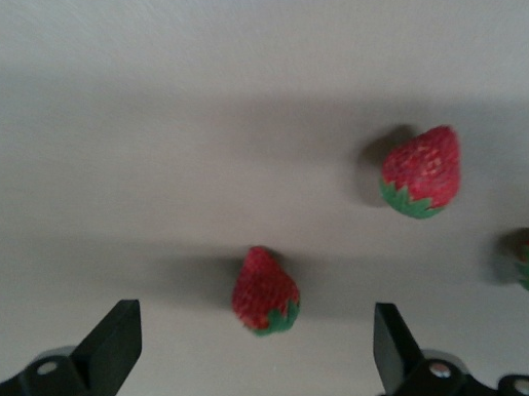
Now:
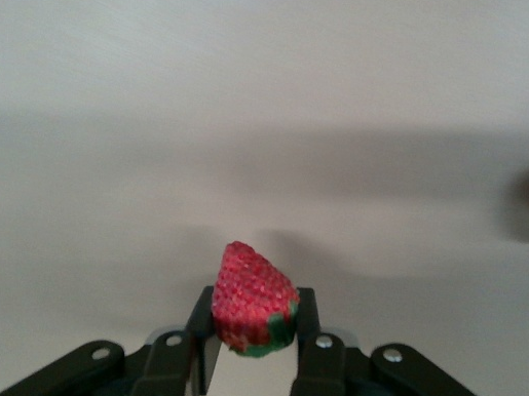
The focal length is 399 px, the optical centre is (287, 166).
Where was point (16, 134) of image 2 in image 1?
out of view
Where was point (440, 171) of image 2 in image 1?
[283, 136]
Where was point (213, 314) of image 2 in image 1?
on the gripper
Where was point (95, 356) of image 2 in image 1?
on the gripper
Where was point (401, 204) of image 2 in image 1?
[247, 167]
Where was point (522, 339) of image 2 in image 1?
[368, 295]
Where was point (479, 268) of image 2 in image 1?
[325, 229]
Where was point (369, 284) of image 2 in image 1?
[221, 243]
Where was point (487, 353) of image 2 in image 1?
[336, 308]
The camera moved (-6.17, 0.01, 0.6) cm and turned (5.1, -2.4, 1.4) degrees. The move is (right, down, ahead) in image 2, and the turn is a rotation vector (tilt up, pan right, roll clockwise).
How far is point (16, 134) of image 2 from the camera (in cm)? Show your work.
Same point in image 1: out of view, so can't triangulate
Depth ~ 17.7 cm
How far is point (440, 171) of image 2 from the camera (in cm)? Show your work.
Same point in image 1: (283, 136)
Lens distortion: small
With the camera's turn undone = (283, 136) rotated by (-5.1, 2.4, -1.4) degrees = (299, 171)
Disparity in x = 299 - 440 = -141 px
Pixels from centre = 299 - 287 = 12 px
Depth = (focal length * move right - pixels from centre * move ahead) / disparity = (399 * (-6.17) - 12 * 0.6) / (-141) = (-2461.83 - 7.2) / (-141) = -2469.03 / (-141) = 17.5 cm
